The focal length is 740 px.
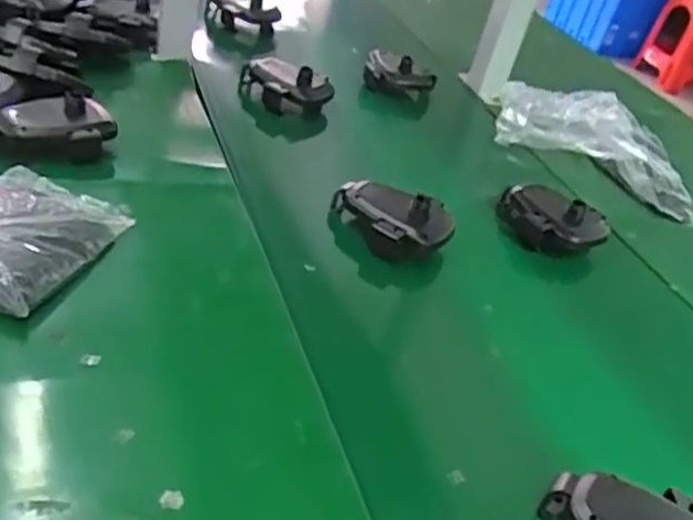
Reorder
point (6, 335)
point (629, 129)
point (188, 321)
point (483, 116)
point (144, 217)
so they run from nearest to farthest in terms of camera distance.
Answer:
point (6, 335), point (188, 321), point (144, 217), point (629, 129), point (483, 116)

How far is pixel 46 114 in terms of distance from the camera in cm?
67.1

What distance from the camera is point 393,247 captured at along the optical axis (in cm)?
67.4

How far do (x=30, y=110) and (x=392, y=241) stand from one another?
1.167ft

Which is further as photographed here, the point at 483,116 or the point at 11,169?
the point at 483,116

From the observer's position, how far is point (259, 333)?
0.554 meters

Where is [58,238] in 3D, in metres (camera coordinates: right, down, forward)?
(-0.207, -0.016, 0.528)

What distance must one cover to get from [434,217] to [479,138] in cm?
47.3

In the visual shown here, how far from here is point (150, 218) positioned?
62.5 centimetres

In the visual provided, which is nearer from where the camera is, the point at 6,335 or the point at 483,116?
the point at 6,335

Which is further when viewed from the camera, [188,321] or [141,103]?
[141,103]

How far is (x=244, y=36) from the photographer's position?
1147 mm

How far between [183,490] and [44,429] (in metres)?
0.090

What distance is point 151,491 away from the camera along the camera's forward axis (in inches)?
16.00

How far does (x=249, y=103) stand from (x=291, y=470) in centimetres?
58.9

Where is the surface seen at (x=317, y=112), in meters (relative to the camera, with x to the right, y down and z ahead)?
(-0.037, -0.188, 0.938)

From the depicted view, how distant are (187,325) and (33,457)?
166 mm

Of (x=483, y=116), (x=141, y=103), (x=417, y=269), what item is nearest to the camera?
(x=417, y=269)

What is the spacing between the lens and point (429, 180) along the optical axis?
1.143 m

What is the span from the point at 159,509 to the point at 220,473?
0.143 feet

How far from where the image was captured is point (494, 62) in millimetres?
1069

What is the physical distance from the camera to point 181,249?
1.998ft

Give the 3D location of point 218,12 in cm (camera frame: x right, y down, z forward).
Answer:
(-19.8, -38.3, 113.4)
